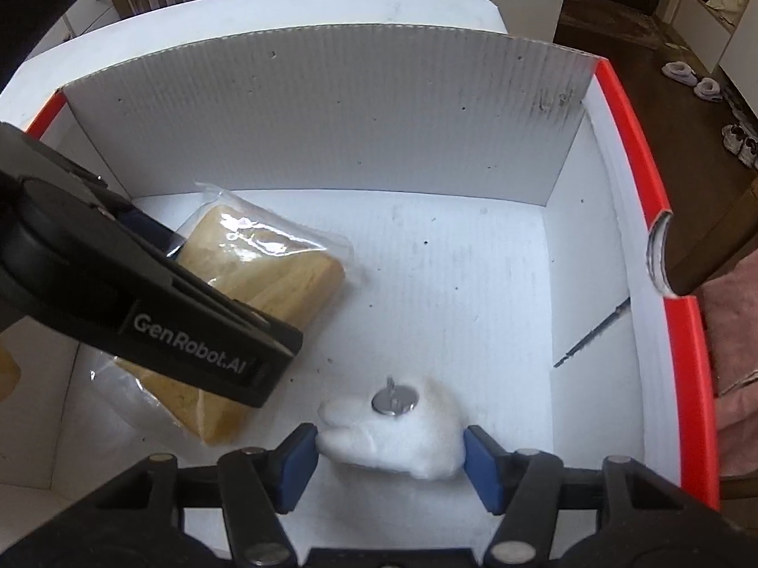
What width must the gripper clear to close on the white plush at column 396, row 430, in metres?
My estimate is 0.032 metres.
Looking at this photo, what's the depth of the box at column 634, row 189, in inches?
It's roughly 4.6 inches from the lens.
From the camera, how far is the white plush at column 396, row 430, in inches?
The depth is 5.4 inches.
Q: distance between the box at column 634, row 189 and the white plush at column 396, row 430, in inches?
I'd say 4.5 inches.
